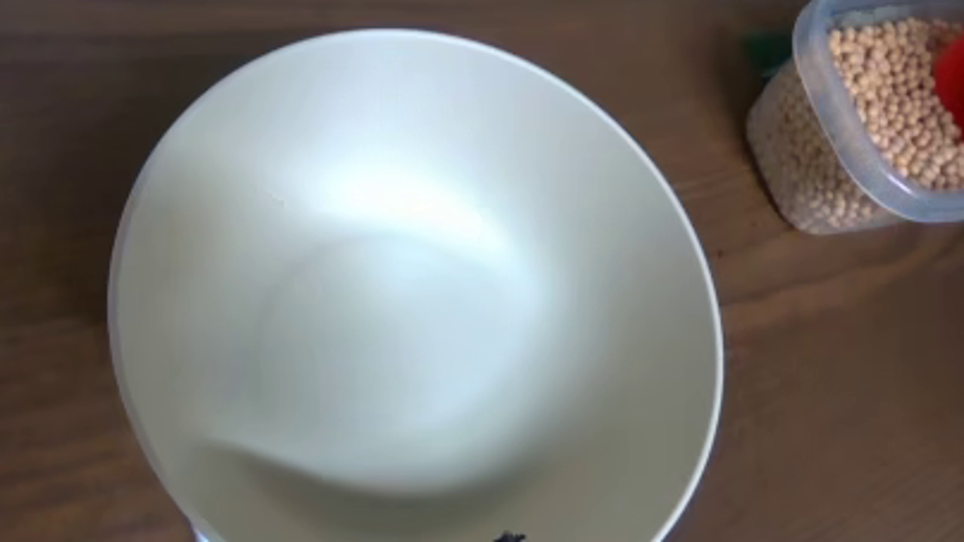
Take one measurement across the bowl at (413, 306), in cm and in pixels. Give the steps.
Real span ≈ 16.6 cm
Edge pixels: (112, 351), (713, 290)
Span in pixels = √((713 - 112)² + (351 - 290)²) = 604 px
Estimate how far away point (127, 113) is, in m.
0.29
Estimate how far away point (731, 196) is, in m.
0.39
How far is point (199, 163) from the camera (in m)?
0.20
